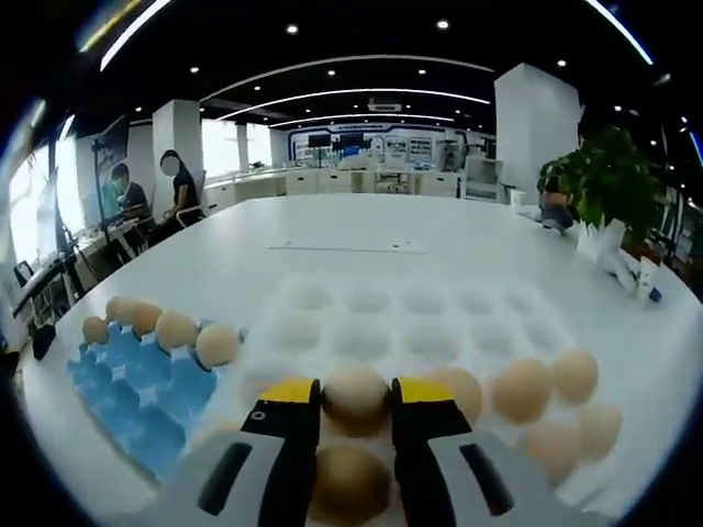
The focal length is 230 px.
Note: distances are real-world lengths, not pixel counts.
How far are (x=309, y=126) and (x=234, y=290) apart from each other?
7067mm

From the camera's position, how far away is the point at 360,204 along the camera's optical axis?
0.73m

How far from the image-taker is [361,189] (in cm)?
314.5

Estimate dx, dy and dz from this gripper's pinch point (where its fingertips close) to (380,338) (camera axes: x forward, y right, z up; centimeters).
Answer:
(4.2, 0.8, 0.5)

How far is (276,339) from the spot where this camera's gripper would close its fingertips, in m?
0.08

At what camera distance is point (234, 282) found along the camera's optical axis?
0.32 metres

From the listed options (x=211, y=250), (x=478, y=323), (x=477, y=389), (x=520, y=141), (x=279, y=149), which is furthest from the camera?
(x=279, y=149)

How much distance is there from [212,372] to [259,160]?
7.06 meters

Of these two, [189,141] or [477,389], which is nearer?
[477,389]

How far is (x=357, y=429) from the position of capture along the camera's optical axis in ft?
0.30

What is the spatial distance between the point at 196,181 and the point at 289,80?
365.6 centimetres

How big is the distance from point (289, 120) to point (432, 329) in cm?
744.1

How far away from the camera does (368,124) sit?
18.205 feet

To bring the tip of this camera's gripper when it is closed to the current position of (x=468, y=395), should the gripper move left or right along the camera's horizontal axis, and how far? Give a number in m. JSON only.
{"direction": "right", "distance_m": 0.048}

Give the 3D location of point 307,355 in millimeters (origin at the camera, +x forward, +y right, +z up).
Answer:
(155, -34, -59)

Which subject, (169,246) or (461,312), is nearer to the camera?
(461,312)

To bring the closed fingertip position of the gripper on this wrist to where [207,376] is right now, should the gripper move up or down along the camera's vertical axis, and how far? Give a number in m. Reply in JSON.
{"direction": "down", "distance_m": 0.021}

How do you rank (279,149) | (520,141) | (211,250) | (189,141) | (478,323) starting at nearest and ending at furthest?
(478,323) < (211,250) < (520,141) < (189,141) < (279,149)

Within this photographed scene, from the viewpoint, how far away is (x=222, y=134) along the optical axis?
470.9 centimetres

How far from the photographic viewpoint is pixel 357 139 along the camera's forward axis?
4.96 meters

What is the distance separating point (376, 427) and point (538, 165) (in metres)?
3.46

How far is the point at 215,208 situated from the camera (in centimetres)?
289.4

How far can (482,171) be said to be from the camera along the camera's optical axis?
2.37m

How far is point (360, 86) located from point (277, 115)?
2.82 metres

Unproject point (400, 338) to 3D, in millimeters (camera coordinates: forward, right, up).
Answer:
(169, 34, -50)

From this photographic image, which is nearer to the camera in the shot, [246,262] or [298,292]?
[298,292]

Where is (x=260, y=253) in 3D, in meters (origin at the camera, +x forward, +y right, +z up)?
(0.410, -0.177, 0.036)
